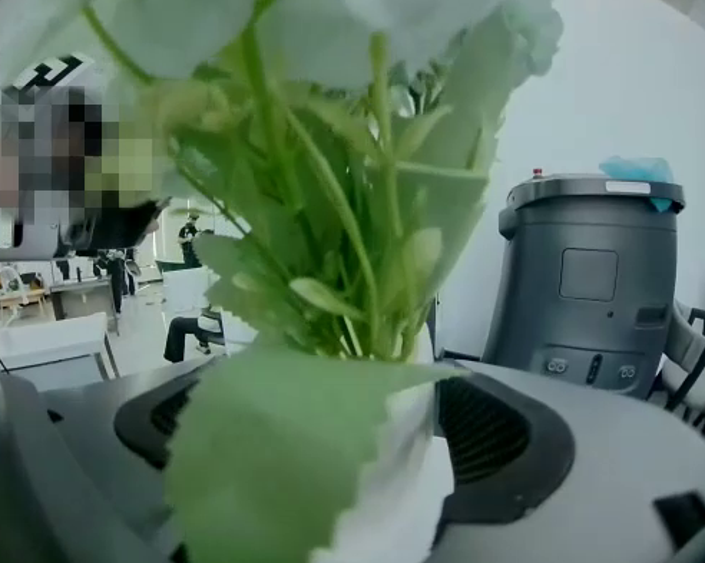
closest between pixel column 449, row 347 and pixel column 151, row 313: Pixel column 449, row 347
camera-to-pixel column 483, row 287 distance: 1.2 m
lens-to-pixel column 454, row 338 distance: 1.4 m
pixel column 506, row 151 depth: 1.0 m
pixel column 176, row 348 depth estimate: 1.3 m
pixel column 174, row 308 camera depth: 2.7 m
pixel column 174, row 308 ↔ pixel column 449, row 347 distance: 3.6 m
